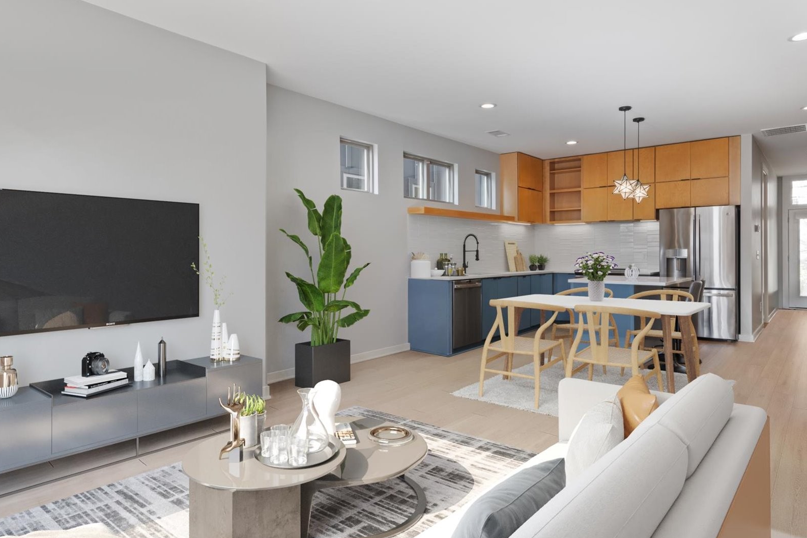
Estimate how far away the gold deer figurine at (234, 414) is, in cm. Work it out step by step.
Edges: (232, 385), (232, 451)
Real size ≈ 27.5 cm
Apparent size = 451 − 385 = 66 px
Focal length ≈ 540 px
Distance = focal length × real size / apparent size = 540 × 27.5 / 66 = 225.0 cm
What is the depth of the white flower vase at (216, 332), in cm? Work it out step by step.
Edges: (216, 308), (216, 361)
Real size ≈ 37.3 cm
Apparent size = 361 − 308 = 53 px
Distance = focal length × real size / apparent size = 540 × 37.3 / 53 = 380.0 cm
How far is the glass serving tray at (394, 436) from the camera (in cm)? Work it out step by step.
Edges: (369, 434), (414, 436)
Real size ≈ 22.0 cm
Apparent size = √((414 − 369)² + (436 − 434)²) = 45 px
Distance = focal length × real size / apparent size = 540 × 22.0 / 45 = 264.0 cm
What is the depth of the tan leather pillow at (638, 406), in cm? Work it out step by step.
Edges: (623, 433), (657, 400)
Real size ≈ 15.1 cm
Apparent size = √((657 − 623)² + (433 − 400)²) = 47 px
Distance = focal length × real size / apparent size = 540 × 15.1 / 47 = 173.5 cm
